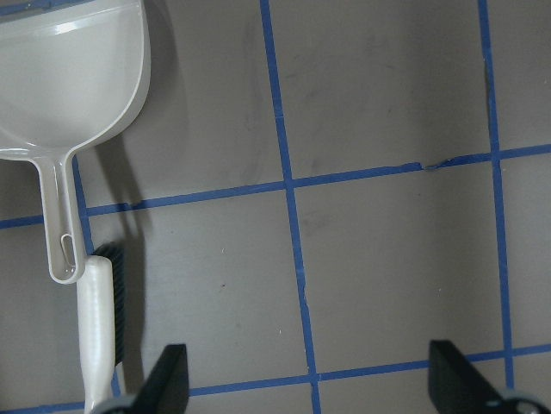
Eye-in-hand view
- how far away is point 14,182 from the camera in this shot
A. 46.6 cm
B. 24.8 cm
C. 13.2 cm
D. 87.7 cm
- A
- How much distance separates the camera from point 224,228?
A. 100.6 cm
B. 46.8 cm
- B
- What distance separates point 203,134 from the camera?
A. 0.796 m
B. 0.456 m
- B
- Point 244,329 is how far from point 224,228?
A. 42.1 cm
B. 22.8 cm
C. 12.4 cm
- C
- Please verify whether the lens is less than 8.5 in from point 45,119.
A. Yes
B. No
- B
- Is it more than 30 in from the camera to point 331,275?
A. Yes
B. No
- B
